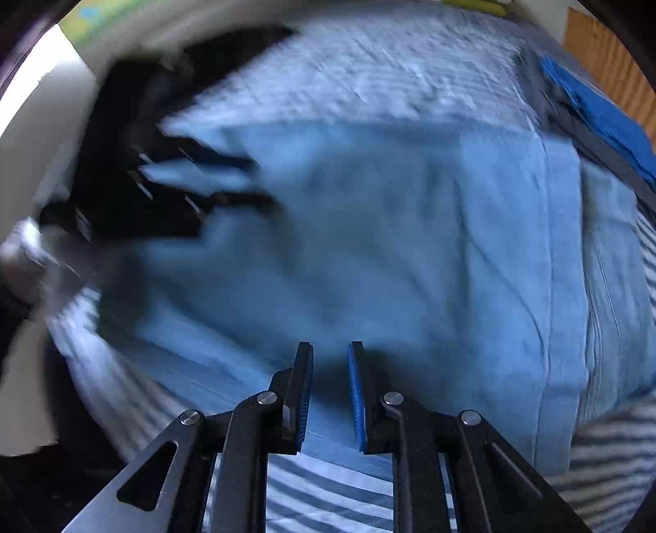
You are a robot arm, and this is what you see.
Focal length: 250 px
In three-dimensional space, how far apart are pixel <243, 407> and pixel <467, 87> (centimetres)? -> 37.3 centimetres or so.
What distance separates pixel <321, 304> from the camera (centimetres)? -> Roughly 16.3 centimetres from the viewpoint.
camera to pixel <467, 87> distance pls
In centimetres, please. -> 21.1 centimetres from the camera.
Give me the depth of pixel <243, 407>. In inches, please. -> Depth: 2.7 inches.
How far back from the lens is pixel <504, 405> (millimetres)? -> I'd say 117 millimetres.
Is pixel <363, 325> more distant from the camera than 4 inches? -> Yes
